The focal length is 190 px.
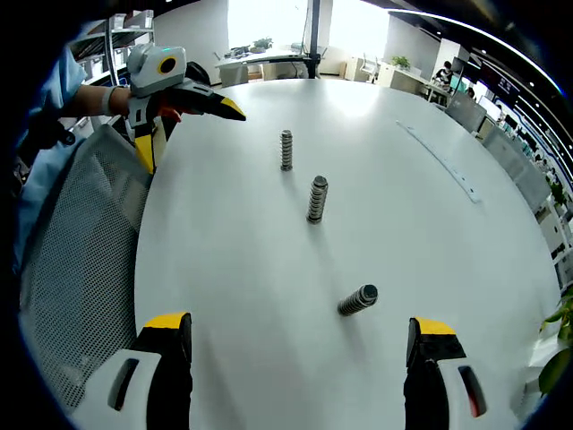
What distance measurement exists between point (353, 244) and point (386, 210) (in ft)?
0.24

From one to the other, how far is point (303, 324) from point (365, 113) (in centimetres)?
49.8

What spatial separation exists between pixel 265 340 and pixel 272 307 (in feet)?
0.10

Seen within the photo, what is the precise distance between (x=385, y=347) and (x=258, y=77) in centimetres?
471.3

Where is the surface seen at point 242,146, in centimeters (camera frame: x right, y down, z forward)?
(-9.1, -14.0, 29.4)

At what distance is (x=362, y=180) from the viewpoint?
0.26m

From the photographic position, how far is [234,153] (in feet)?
0.93

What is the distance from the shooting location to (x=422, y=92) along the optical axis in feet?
8.16

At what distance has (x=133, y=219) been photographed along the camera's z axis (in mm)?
231

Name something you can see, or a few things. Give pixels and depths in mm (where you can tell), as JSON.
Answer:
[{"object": "grey mesh chair", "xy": [72, 252]}, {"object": "leaning spring", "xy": [358, 300], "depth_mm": 125}]

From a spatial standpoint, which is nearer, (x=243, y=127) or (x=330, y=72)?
(x=243, y=127)

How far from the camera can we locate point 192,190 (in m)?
0.24

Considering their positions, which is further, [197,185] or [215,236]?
[197,185]

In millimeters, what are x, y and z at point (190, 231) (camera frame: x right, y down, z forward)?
(-125, 4, 201)

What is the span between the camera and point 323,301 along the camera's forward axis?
16.7 cm

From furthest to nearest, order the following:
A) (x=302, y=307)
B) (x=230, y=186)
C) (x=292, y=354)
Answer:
1. (x=230, y=186)
2. (x=302, y=307)
3. (x=292, y=354)

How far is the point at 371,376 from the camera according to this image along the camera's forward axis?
0.12 meters

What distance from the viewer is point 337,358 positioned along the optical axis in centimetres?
13.7
